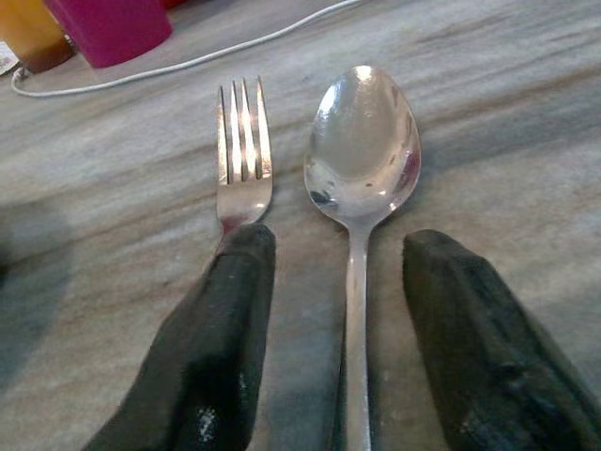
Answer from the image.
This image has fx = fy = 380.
[request] Depth ordering question: the spot at (321, 338) in front of the spot at (356, 64) relative to the camera?
[reply] Yes.
[request] the depth at the spot at (219, 147)?
[reply] 16.8 cm.
[request] How far does the spot at (42, 366) lie from the point of view of this shot?
[reply] 11.4 cm.
[request] Which of the spot at (17, 195) and the spot at (127, 343) is at the greater distance from the camera?
[reply] The spot at (17, 195).
